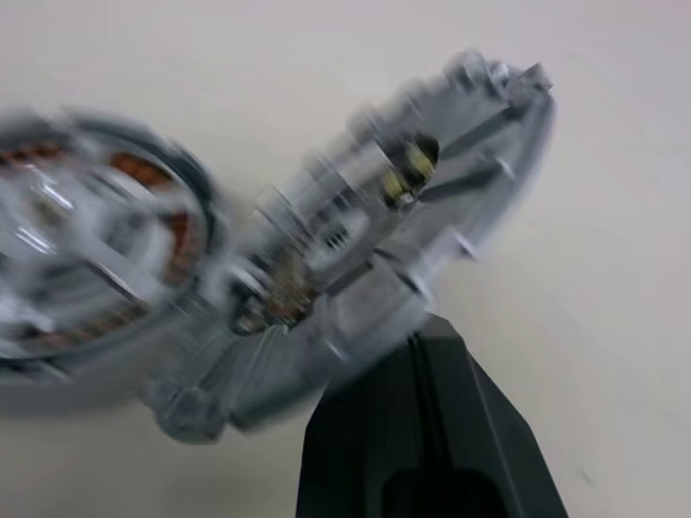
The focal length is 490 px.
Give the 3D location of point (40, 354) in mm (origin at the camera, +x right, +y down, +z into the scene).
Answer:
(-78, 25, 122)

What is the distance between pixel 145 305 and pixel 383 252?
0.288 feet

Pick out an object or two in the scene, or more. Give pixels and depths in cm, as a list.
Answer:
- tilted ribbed silver lid (370,218): 12.4 cm

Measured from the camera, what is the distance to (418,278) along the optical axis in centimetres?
6.9

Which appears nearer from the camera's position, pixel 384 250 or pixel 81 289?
pixel 384 250

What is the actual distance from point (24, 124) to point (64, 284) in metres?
0.06

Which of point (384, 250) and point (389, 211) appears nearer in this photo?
point (384, 250)

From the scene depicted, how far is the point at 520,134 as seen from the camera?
0.270 feet

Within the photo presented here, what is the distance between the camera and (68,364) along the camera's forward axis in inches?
4.90

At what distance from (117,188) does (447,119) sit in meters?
0.10

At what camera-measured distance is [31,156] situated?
0.14 metres

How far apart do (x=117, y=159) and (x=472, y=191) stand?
0.12 m

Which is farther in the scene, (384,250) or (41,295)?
(41,295)

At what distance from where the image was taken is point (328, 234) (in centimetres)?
13.0

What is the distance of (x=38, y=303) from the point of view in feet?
0.42

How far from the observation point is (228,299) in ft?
0.40

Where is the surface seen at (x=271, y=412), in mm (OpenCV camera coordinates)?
(-11, 24, 75)

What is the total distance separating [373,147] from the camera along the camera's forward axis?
137mm
